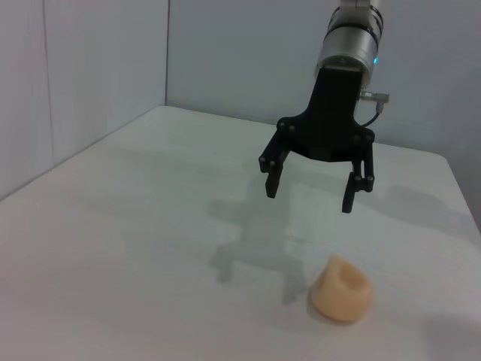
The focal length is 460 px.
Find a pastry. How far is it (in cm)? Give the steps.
Location: (342, 289)
Edge pixels: (327, 317), (358, 269)
Size in pixels = √((358 − 327)² + (317 − 269)²) = 57 px
Actual size ≈ 5.4 cm
Distance = focal length × actual size ÷ size in pixels = 460 × 5.4 ÷ 57 = 43.6 cm
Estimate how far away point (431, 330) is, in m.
0.44
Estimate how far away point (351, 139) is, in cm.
40.9
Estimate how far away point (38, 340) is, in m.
0.37
